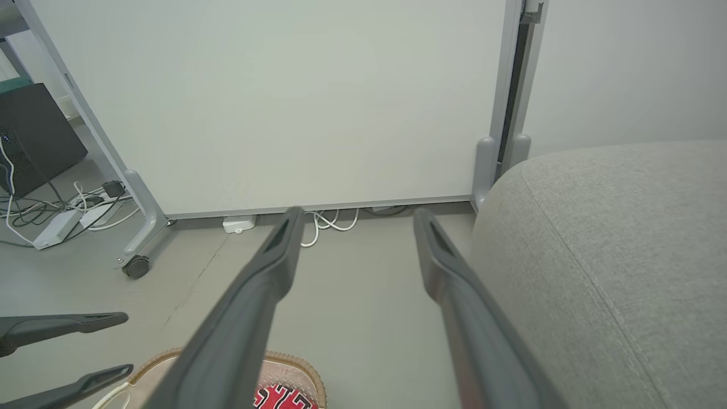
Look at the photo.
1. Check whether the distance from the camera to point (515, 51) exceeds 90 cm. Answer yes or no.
no
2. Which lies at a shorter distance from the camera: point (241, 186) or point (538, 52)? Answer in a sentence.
Between point (241, 186) and point (538, 52), the one more in the foreground is point (538, 52).
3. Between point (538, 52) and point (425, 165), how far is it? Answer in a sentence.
From point (425, 165) to point (538, 52) it is 31.8 cm.
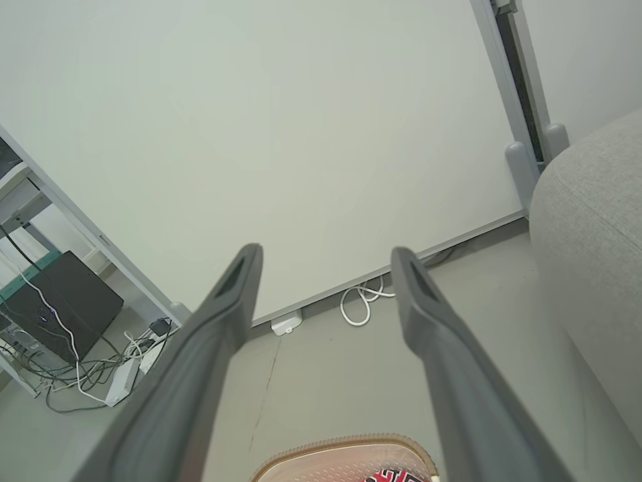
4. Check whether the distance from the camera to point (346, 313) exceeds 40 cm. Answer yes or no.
yes
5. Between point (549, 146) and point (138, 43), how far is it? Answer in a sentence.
From point (138, 43) to point (549, 146) it is 83.0 cm.
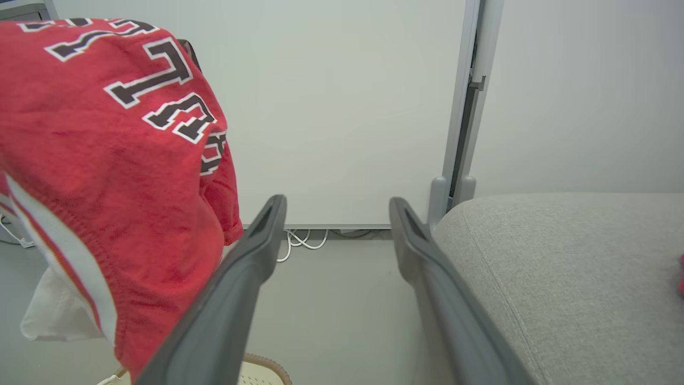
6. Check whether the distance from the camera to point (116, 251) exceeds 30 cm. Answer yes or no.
no
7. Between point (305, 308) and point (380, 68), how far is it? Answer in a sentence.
From point (380, 68) to point (305, 308) it is 60.9 cm.
